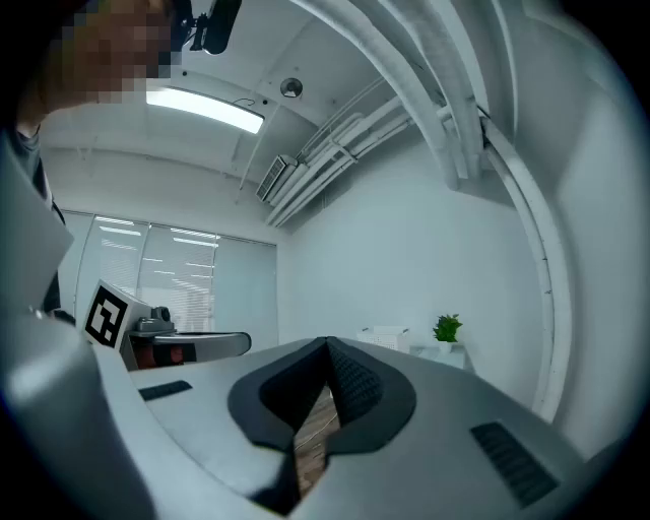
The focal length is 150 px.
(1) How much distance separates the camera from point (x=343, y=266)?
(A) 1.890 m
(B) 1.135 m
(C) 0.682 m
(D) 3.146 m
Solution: A
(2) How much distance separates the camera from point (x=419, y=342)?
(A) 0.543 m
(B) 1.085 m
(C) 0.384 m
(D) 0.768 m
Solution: B
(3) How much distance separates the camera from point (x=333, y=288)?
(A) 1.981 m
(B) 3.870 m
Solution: A
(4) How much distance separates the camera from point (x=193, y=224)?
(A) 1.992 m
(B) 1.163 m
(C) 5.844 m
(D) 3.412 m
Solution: A
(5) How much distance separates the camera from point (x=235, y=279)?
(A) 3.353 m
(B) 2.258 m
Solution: B
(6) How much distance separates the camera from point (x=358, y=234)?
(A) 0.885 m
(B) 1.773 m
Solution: B
